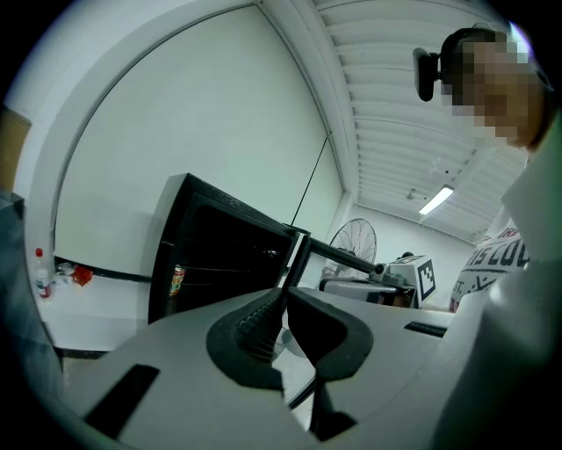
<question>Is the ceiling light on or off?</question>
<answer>The ceiling light is on.</answer>
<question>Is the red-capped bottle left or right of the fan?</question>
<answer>Left</answer>
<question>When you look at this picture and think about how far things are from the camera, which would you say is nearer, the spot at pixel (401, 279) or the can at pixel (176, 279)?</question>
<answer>The spot at pixel (401, 279)</answer>
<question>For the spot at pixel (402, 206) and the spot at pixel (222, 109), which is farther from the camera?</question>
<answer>The spot at pixel (402, 206)</answer>
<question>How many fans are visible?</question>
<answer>There is one fan visible.</answer>
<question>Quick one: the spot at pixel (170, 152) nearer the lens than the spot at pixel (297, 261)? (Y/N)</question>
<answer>N</answer>
